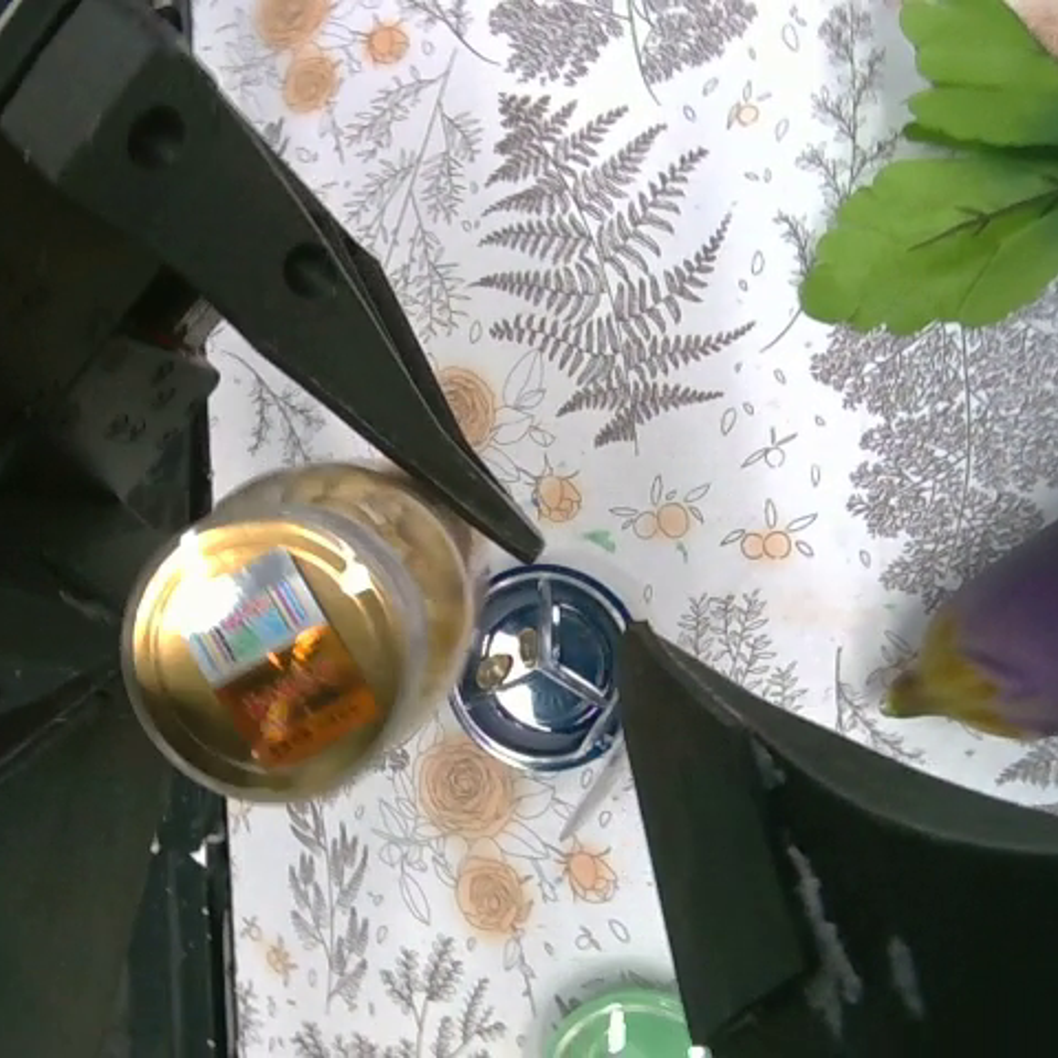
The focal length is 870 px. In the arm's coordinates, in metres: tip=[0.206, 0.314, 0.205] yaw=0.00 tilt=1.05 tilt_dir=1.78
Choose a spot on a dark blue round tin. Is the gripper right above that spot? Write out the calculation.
Dark blue round tin: pixel (534, 693)
Where the gripper would land: (402, 649)
Offset right in the image ≈ -0.017 m, after correcting for the viewing angle (in raw pixels, the point is right of the landing spot)
Offset up in the image ≈ -0.013 m
Image right, in the arm's axes = (cos(yaw), sin(yaw)) = (cos(0.00), sin(0.00)) = (1.000, 0.000)
Image up, in the arm's axes = (-sin(yaw), cos(yaw)) = (0.000, 1.000)
Move = offset right * image right + offset up * image up = -0.017 * (1.000, 0.000) + (-0.013) * (0.000, 1.000) = (-0.017, -0.013) m
Target = tip + move = (0.206, 0.314) + (-0.017, -0.013) = (0.189, 0.301) m
Distance to move = sqrt((-0.017)^2 + (-0.013)^2) = 0.021 m
Lined up (within 0.02 m)? 0.021 >= 0.02, so no
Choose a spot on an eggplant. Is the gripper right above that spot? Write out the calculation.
Eggplant: pixel (1015, 660)
Where the gripper would land: (402, 649)
Offset right in the image ≈ 0.127 m
Offset up in the image ≈ -0.001 m
Image right, in the arm's axes = (cos(yaw), sin(yaw)) = (cos(0.00), sin(0.00)) = (1.000, 0.000)
Image up, in the arm's axes = (-sin(yaw), cos(yaw)) = (0.000, 1.000)
Move = offset right * image right + offset up * image up = 0.127 * (1.000, 0.000) + (-0.001) * (0.000, 1.000) = (0.127, -0.001) m
Target = tip + move = (0.206, 0.314) + (0.127, -0.001) = (0.333, 0.313) m
Distance to move = sqrt(0.127^2 + (-0.001)^2) = 0.127 m
Lined up (within 0.02 m)? 0.127 >= 0.02, so no
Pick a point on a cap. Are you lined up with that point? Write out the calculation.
Cap: pixel (633, 1023)
Where the gripper would land: (402, 649)
Offset right in the image ≈ 0.016 m
Offset up in the image ≈ -0.125 m
Image right, in the arm's axes = (cos(yaw), sin(yaw)) = (cos(0.00), sin(0.00)) = (1.000, 0.000)
Image up, in the arm's axes = (-sin(yaw), cos(yaw)) = (0.000, 1.000)
Move = offset right * image right + offset up * image up = 0.016 * (1.000, 0.000) + (-0.125) * (0.000, 1.000) = (0.016, -0.125) m
Target = tip + move = (0.206, 0.314) + (0.016, -0.125) = (0.222, 0.189) m
Distance to move = sqrt(0.016^2 + (-0.125)^2) = 0.126 m
Lined up (within 0.02 m)? 0.126 >= 0.02, so no
